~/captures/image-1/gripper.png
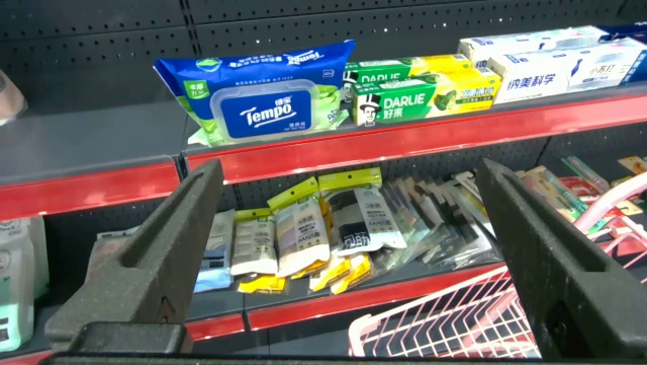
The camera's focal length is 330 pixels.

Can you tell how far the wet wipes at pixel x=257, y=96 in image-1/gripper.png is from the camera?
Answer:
36.3 centimeters
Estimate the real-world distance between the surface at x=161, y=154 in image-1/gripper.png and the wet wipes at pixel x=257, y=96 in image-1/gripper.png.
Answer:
14.7 centimeters
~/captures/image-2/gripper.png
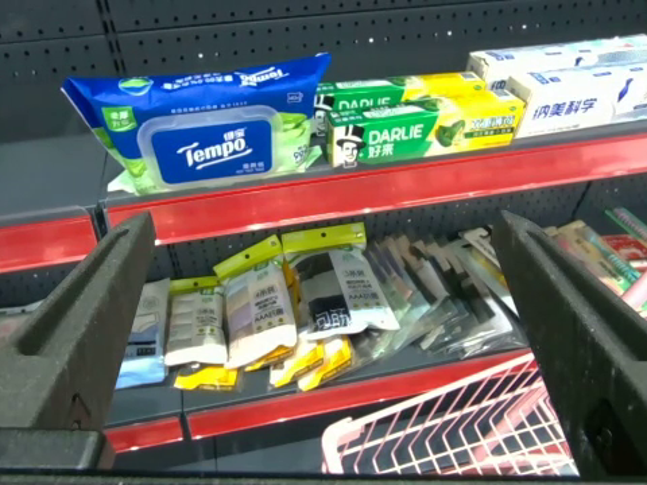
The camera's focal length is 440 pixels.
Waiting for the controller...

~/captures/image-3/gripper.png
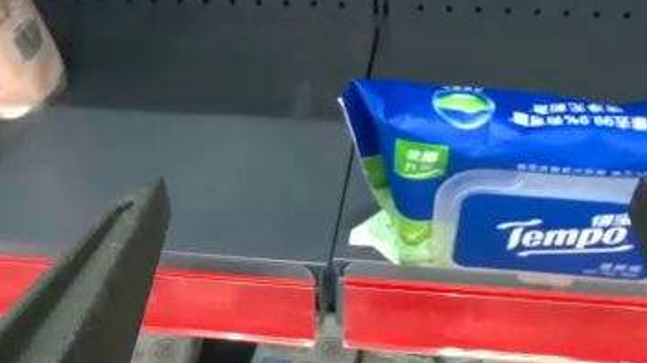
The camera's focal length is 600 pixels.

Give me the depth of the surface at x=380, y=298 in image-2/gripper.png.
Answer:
87.7 centimeters
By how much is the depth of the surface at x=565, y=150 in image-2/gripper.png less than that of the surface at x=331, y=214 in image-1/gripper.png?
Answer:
31.7 centimeters
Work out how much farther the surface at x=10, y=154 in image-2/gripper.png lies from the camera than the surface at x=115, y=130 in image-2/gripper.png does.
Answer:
10.6 centimeters
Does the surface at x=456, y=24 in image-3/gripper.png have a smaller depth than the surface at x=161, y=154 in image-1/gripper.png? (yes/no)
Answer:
No
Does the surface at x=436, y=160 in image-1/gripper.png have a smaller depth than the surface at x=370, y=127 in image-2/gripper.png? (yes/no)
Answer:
No
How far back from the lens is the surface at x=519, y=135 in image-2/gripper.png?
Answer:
53.3 centimeters
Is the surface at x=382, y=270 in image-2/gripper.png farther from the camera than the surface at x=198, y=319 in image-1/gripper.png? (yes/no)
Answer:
Yes
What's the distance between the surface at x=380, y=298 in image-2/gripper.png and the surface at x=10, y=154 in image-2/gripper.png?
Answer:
65.3 centimeters
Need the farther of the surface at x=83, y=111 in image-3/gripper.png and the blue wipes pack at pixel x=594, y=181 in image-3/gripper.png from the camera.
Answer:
The surface at x=83, y=111 in image-3/gripper.png
